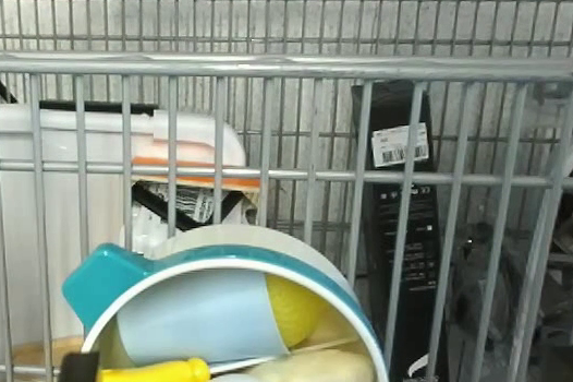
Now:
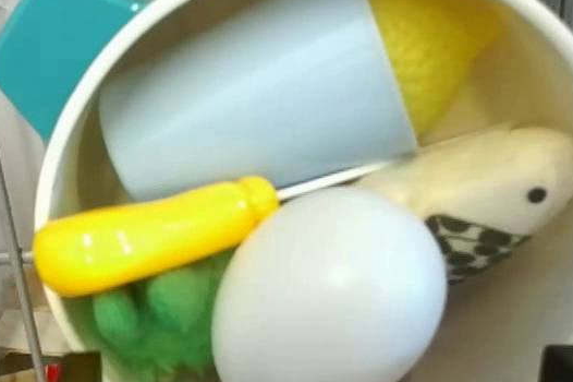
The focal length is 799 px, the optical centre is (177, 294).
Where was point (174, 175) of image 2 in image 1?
[156, 351]
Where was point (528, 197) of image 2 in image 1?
out of view
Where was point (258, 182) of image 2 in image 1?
[199, 363]
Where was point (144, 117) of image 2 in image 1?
[141, 322]
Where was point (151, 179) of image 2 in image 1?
[142, 352]
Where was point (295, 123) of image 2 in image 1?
[224, 335]
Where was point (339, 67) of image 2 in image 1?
[248, 312]
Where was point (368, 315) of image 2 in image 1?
out of view
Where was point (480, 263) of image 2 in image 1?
out of view
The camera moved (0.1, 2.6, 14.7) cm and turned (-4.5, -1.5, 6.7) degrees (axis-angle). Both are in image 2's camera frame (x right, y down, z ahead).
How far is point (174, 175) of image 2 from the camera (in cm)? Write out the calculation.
In image 1: (156, 351)
Lens distortion: small
Without the rotation = (156, 351) rotated by (4.5, 1.5, -6.7) degrees = (180, 289)
Disparity in y = 289 − 175 = 114 px
Pixels from centre = 289 − 294 = -5 px
Depth = (focal length × move down − pixels from centre × move ahead) ÷ disparity = (799 × 2.6 − (-5) × 14.7) ÷ 114 = (2077.4 − (-73.5)) ÷ 114 = 2150.9 ÷ 114 = 18.9 cm
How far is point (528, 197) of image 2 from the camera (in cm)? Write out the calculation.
In image 1: out of view, so can't triangulate
Depth by eye ≈ 16.7 cm
